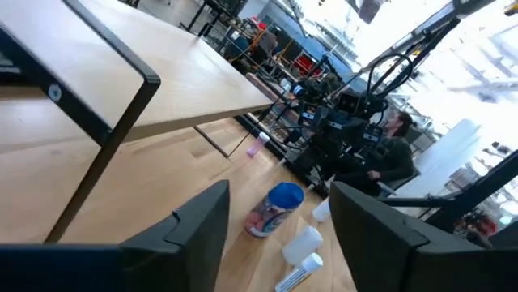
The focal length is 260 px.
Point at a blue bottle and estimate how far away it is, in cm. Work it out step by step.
Location: (275, 210)
Opposite edges: (248, 233), (298, 185)
Span in the image = sqrt((298 - 248)^2 + (233 - 185)^2) = 69 px
True span ≈ 10.3 cm
Depth = focal length * true span / span in the image = 260 * 10.3 / 69 = 38.8 cm
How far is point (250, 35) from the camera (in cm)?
361.7
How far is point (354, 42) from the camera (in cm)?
357.8
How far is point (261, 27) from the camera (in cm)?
360.7
